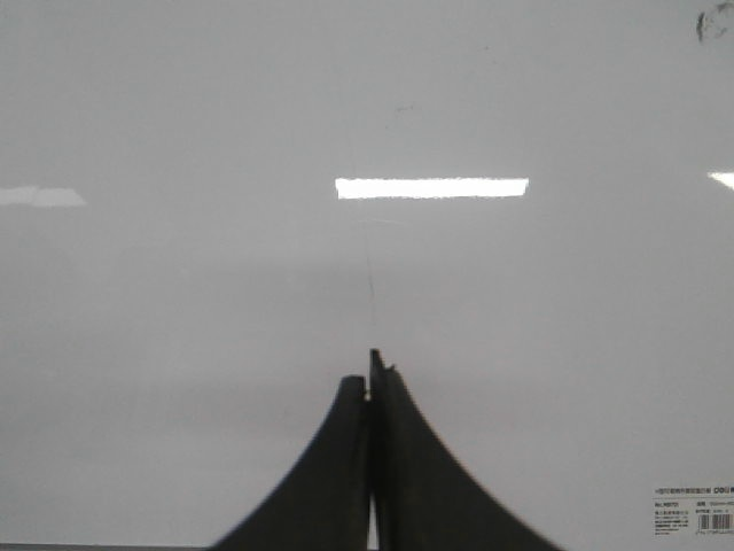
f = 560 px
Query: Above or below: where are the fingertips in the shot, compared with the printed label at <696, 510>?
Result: above
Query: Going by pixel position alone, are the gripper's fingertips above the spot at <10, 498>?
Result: yes
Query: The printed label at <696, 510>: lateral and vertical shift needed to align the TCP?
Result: right 7.0 inches, down 6.5 inches
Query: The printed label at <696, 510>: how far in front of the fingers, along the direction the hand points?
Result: roughly 5.8 inches
